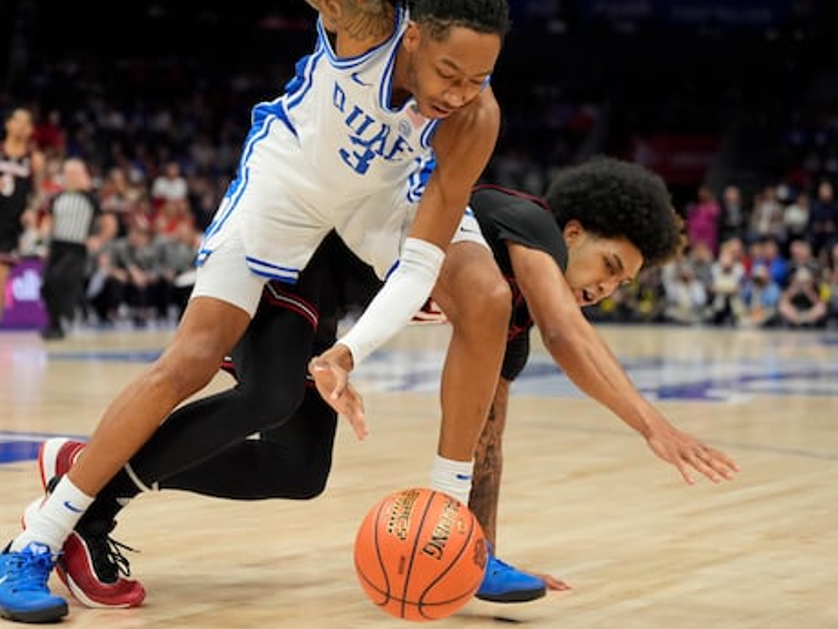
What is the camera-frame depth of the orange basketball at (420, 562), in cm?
349.6
